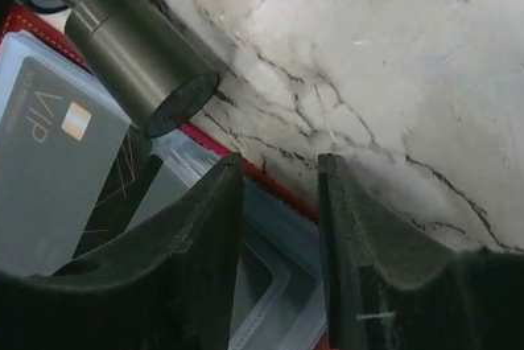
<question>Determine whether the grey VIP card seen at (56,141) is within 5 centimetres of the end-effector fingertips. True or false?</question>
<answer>False.</answer>
